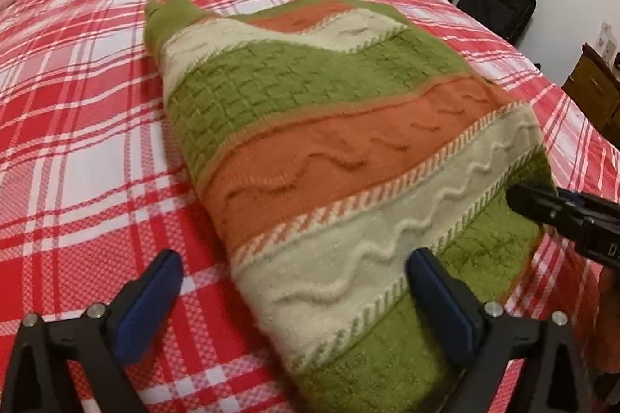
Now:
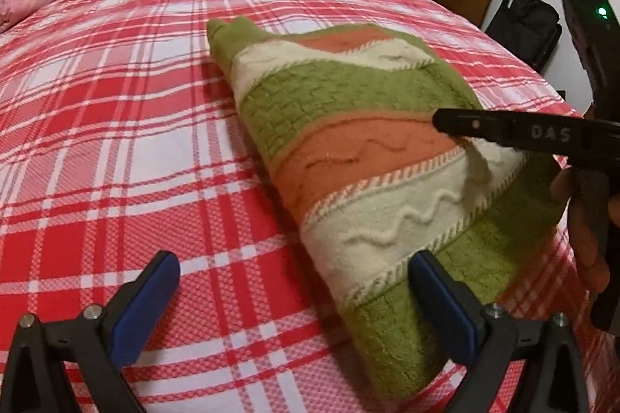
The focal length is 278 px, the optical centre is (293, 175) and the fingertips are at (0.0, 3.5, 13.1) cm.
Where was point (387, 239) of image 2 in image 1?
[336, 291]
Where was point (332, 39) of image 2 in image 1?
[285, 18]
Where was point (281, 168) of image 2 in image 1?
[205, 193]
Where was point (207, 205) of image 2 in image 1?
[139, 230]
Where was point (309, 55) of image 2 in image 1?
[247, 36]
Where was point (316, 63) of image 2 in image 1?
[253, 46]
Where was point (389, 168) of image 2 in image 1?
[339, 194]
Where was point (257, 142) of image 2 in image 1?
[184, 155]
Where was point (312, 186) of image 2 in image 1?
[234, 225]
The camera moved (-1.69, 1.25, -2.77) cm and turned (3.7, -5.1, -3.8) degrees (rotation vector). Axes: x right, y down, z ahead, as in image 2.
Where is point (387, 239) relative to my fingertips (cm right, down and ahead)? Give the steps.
Same point in image 1: (336, 291)
Lens distortion: small
Without the rotation = (336, 291) rotated by (-3.7, 5.1, 3.8) degrees = (355, 319)
Shift in y = 319 - 239 = 80 px
Pixels from centre = 319 - 175 = 144 px
Depth = (focal length * move down - pixels from centre * move ahead) / shift = (278 * 1.25 - 144 * (-2.77)) / 80 = (347.5 - (-398.88)) / 80 = 746.38 / 80 = 9.3 cm
Right of the camera ≈ 3.4 cm
Down from the camera ≈ 2.3 cm
From the fingertips = (right, down, depth) - fingertips = (3.4, 2.3, 9.3) - (0.0, 3.5, 13.1) = (3.4, -1.2, -3.8) cm
Between the fingers? no
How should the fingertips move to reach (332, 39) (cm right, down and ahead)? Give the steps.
Same point in image 1: (285, 18)
Lens distortion: too large to triangulate
Estimated depth ≈ 20.6 cm
Right of the camera ≈ 3.2 cm
Down from the camera ≈ -11.1 cm
From the fingertips = (right, down, depth) - fingertips = (3.2, -11.1, 20.6) - (0.0, 3.5, 13.1) = (3.2, -14.6, 7.5) cm
Between the fingers? no
